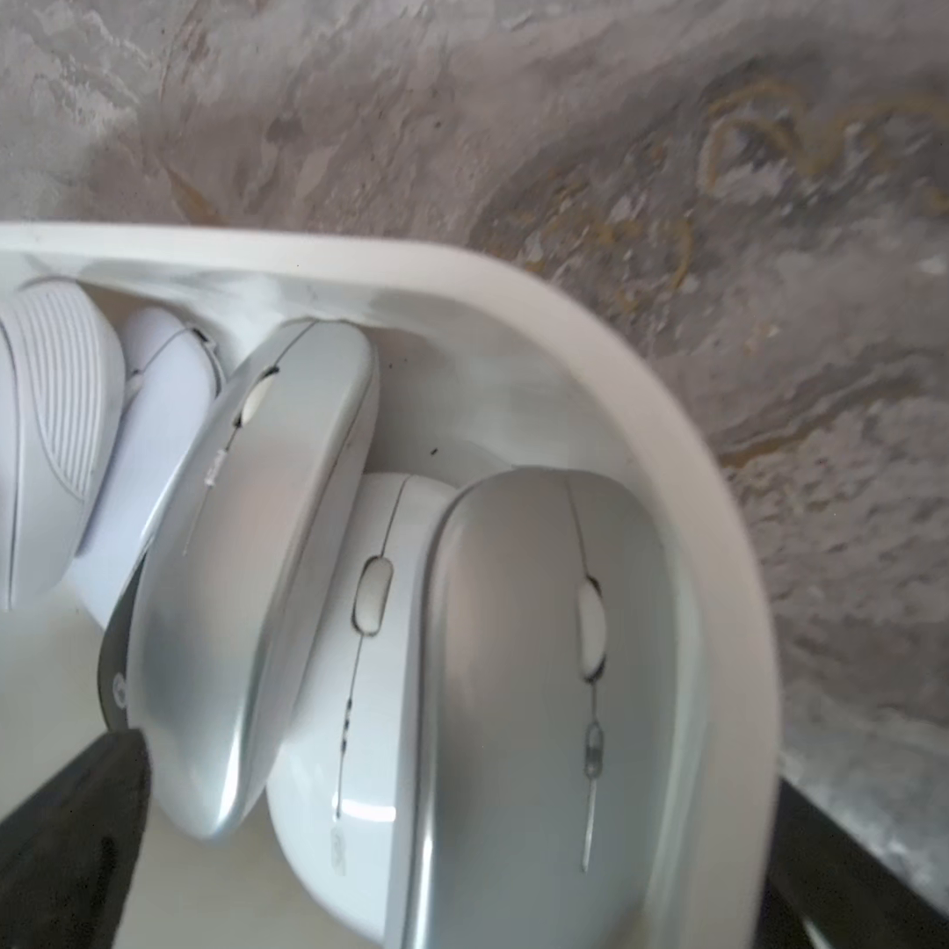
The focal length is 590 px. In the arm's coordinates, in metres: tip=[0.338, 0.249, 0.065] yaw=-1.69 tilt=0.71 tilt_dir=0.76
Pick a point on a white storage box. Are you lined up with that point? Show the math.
White storage box: at (1, 694)
Spot straight below the gripper: (548, 651)
Error right in the picture ~ -0.160 m
Error up in the picture ~ -0.031 m
Picture right, in the arm's axes = (cos(yaw), sin(yaw)) = (cos(-1.69), sin(-1.69)) = (-0.119, -0.993)
Picture up, in the arm's axes = (-sin(yaw), cos(yaw)) = (0.993, -0.119)
Move = error right * picture right + error up * picture up = -0.160 * (-0.119, -0.993) + (-0.031) * (0.993, -0.119) = (-0.012, 0.163) m
New position = tip + move = (0.338, 0.249) + (-0.012, 0.163) = (0.326, 0.412) m
Length of the move = sqrt((-0.012)**2 + 0.163**2) = 0.163 m
Lined up (within 0.02 m)? 0.163 >= 0.02, so no
